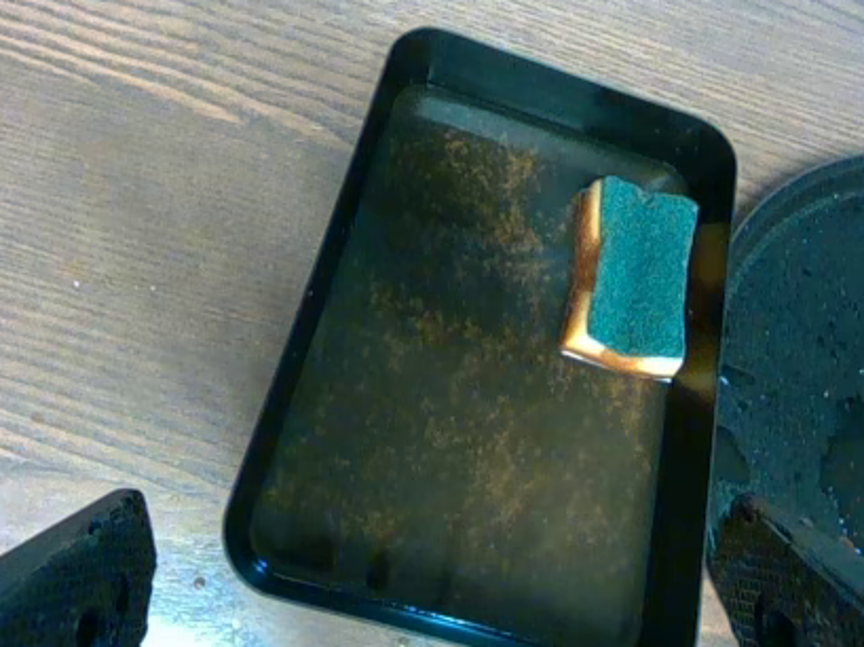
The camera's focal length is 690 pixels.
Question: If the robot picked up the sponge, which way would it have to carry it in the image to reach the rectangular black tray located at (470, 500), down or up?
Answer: Down.

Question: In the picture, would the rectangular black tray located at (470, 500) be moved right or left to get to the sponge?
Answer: Right.

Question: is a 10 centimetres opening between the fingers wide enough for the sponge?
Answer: Yes.

